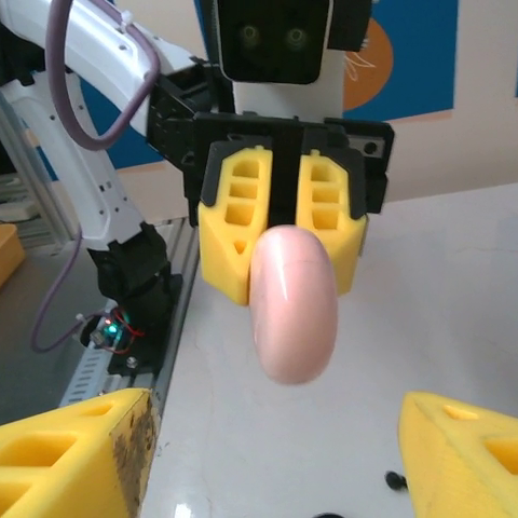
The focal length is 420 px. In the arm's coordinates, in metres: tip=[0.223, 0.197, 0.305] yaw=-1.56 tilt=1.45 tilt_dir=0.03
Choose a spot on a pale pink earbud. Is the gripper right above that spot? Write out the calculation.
Pale pink earbud: at (292, 296)
Going straight down, the gripper lands: below the picture
Error right in the picture ≈ 0.006 m
Error up in the picture ≈ 0.032 m
Picture right, in the arm's axes = (cos(yaw), sin(yaw)) = (cos(-1.56), sin(-1.56)) = (0.011, -1.000)
Picture up, in the arm's axes = (-sin(yaw), cos(yaw)) = (1.000, 0.011)
Move = error right · picture right + error up · picture up = 0.006 · (0.011, -1.000) + 0.032 · (1.000, 0.011) = (0.032, -0.006) m
New position = tip + move = (0.223, 0.197) + (0.032, -0.006) = (0.255, 0.191) m
Distance to move = √(0.032² + (-0.006)²) = 0.033 m
Lined up (within 0.02 m)? 0.033 ≥ 0.02, so no
